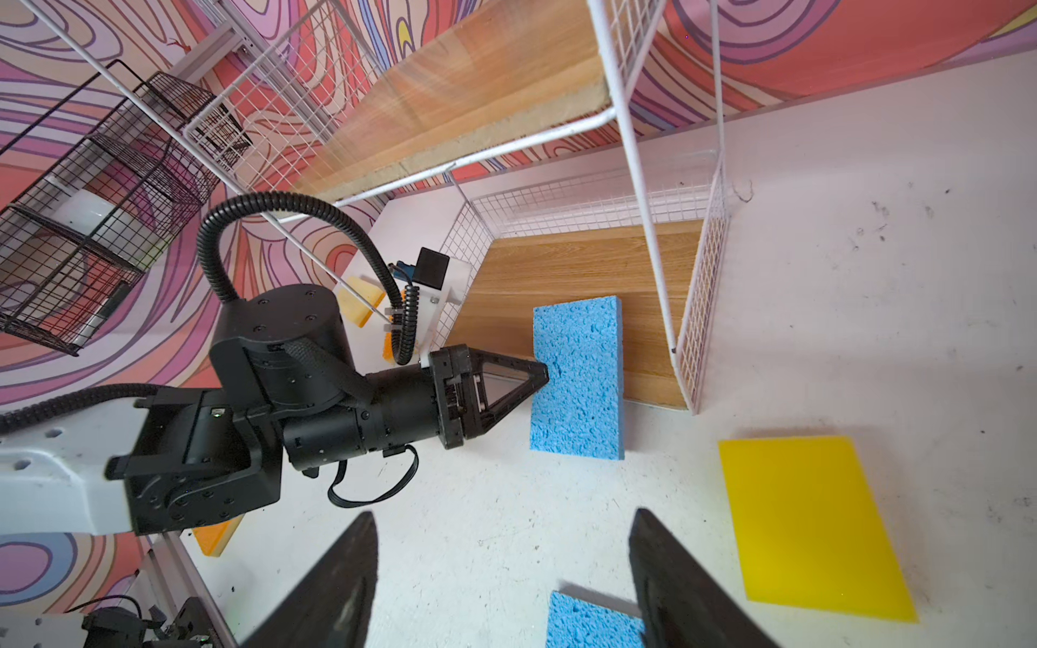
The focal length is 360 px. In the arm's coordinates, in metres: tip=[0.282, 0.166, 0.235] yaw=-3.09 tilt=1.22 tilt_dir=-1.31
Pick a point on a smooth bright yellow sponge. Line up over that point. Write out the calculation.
Smooth bright yellow sponge: at (808, 522)
Spot straight below the gripper: (656, 603)
Gap right in the image ≈ 0.097 m
Gap up in the image ≈ 0.029 m
Image right, in the arm's axes = (cos(yaw), sin(yaw)) = (cos(-3.09), sin(-3.09)) = (-0.999, -0.052)
Image up, in the arm's axes = (-sin(yaw), cos(yaw)) = (0.052, -0.999)
Move = gap right × image right + gap up × image up = 0.097 × (-0.999, -0.052) + 0.029 × (0.052, -0.999) = (-0.095, -0.034) m
Target = tip + move = (0.282, 0.166) + (-0.095, -0.034) = (0.187, 0.132) m
Distance to move = √((-0.095)² + (-0.034)²) = 0.101 m
Lined up already (within 0.02 m)? 0.101 ≥ 0.02, so no
